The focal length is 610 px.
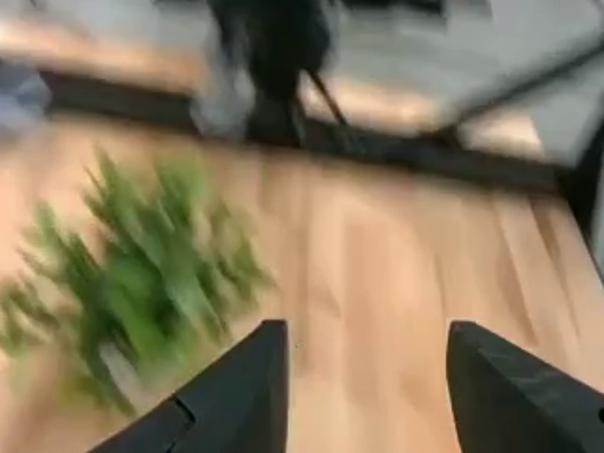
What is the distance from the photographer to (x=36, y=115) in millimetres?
630

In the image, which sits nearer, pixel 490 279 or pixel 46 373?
pixel 46 373

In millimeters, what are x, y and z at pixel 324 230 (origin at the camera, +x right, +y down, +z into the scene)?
(23, 4, 604)

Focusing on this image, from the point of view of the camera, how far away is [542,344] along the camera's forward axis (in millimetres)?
537

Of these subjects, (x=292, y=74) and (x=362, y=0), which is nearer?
(x=362, y=0)

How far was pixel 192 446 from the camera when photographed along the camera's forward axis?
0.202 feet

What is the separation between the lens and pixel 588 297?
1.943 ft

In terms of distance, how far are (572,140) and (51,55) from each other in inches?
23.38

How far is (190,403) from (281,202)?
555 millimetres

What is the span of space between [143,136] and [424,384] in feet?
1.287

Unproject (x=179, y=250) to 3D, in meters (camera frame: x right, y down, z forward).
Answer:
(-0.072, 0.015, 0.359)

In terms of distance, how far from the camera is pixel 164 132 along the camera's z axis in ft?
2.212

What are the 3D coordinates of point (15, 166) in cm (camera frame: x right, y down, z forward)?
(-27.5, -5.8, 59.1)

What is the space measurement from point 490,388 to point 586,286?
582 millimetres

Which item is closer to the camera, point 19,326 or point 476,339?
point 476,339

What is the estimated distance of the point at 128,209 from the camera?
0.373 m

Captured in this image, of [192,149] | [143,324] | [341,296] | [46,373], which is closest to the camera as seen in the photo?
[143,324]

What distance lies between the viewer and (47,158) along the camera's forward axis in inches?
23.91

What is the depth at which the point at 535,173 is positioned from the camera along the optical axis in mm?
704

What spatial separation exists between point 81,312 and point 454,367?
293 mm

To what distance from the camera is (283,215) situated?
610 millimetres

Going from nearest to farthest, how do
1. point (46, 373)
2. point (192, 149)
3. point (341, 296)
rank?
point (46, 373) < point (341, 296) < point (192, 149)

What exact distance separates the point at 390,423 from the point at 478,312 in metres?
0.155
